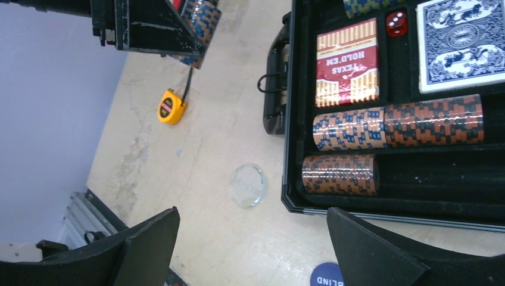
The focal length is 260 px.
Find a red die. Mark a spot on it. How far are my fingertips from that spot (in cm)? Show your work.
Where the fingertips would meet: pixel (252, 210), depth ~ 14.6 cm
Red die: pixel (396, 18), depth ~ 26.0 cm
Forward = object depth - fingertip depth = 26.0 - 14.6 = 11.4 cm
Right of the fingertips ~ 14.4 cm
Down from the fingertips ~ -16.6 cm
Straight-line distance = sqrt(forward**2 + right**2 + down**2) = sqrt(11.4**2 + 14.4**2 + (-16.6)**2) = 24.8 cm
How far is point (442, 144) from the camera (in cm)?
21.3
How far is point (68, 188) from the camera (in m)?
0.676
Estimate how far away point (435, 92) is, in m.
0.228
